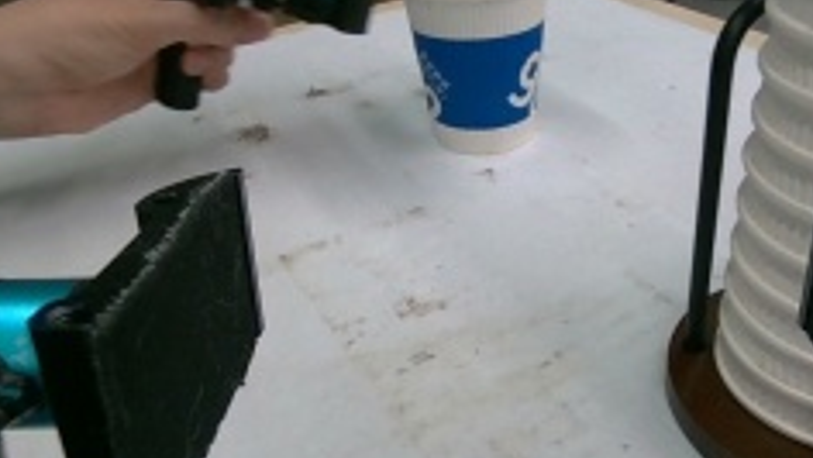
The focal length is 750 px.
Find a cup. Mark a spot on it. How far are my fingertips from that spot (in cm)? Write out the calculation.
Where the fingertips would meet: at (530, 297), depth ≈ 11.2 cm
Cup: at (453, 18), depth ≈ 36.8 cm
Forward = object depth - fingertip depth = 36.8 - 11.2 = 25.6 cm
Right of the fingertips ≈ -1.8 cm
Down from the fingertips ≈ -12.2 cm
Straight-line distance = √(forward² + right² + down²) = √(25.6² + (-1.8)² + (-12.2)²) = 28.4 cm
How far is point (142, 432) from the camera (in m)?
0.074
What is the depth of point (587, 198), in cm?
37.4
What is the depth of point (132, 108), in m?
0.397
